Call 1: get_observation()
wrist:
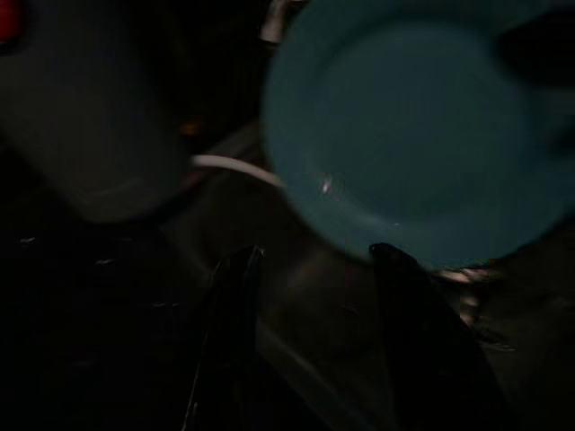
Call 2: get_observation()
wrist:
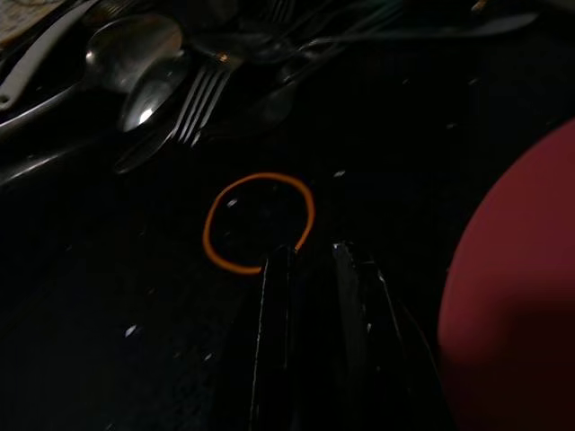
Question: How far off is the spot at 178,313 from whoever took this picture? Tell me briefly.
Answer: 13.6 centimetres from the camera.

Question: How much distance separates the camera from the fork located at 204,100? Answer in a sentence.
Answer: Its depth is about 21.1 centimetres.

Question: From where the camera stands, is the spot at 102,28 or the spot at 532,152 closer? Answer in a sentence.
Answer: The spot at 532,152 is closer.

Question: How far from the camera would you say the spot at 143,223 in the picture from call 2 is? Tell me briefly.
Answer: Somewhere near 17.7 centimetres.

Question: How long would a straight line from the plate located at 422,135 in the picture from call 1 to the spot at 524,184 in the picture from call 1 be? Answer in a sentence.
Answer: The distance is about 6.6 centimetres.

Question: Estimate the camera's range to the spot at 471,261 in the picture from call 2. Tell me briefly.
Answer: Looks like 11.5 centimetres.

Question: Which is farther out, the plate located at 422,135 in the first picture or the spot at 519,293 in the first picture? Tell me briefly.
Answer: The spot at 519,293 in the first picture, by depth.

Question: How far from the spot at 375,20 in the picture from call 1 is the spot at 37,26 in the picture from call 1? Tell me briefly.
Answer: roughly 18.8 centimetres

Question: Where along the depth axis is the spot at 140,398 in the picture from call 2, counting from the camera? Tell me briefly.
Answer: Depth: 12.7 centimetres.

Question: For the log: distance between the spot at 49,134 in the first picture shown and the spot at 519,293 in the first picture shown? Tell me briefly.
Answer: Approximately 44.1 centimetres.

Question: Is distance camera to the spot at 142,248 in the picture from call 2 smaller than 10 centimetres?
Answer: No

